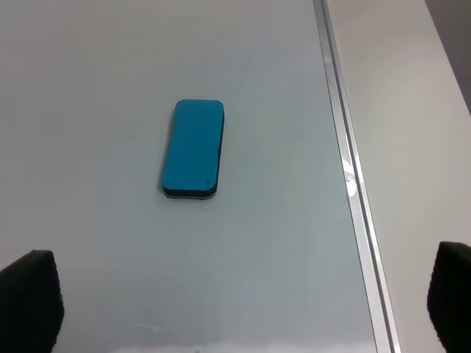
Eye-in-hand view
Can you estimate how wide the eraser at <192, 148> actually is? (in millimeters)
around 52 millimeters
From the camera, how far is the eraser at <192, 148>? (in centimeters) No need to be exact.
around 43 centimeters
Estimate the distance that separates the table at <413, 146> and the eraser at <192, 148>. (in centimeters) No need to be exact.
around 22 centimeters
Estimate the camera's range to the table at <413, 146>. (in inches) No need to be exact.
around 18 inches
